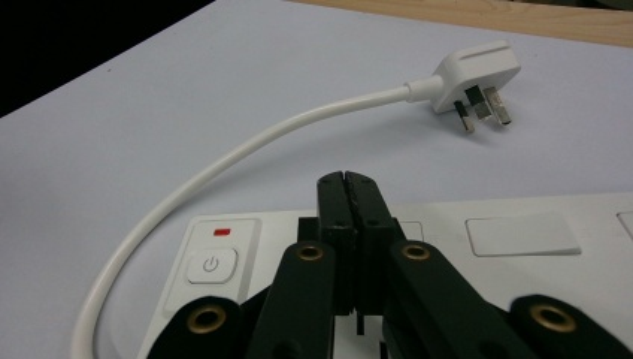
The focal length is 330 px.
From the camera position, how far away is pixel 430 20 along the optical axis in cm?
29.5

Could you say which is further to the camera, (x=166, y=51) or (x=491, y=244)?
(x=166, y=51)

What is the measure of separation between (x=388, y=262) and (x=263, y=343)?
32 millimetres

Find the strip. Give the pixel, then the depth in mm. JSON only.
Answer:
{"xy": [524, 231], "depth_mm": 99}

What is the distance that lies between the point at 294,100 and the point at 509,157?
0.131 meters

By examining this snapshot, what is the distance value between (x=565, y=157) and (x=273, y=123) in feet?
0.505

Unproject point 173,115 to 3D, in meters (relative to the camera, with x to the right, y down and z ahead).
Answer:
(-0.103, -0.047, 0.236)

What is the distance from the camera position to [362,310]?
0.078 meters

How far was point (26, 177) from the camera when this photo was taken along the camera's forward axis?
0.221 m

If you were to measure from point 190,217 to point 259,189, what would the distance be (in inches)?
1.49

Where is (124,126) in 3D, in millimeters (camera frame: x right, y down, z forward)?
(-142, -40, 240)

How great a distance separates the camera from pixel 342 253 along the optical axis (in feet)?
0.241

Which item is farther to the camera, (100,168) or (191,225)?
(100,168)

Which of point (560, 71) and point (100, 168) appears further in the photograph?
point (100, 168)

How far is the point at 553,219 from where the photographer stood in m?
0.100

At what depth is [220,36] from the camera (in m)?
0.316

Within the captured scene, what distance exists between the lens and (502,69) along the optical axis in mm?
149

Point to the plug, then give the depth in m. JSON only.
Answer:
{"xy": [479, 78], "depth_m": 0.150}

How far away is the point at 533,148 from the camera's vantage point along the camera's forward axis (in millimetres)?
152
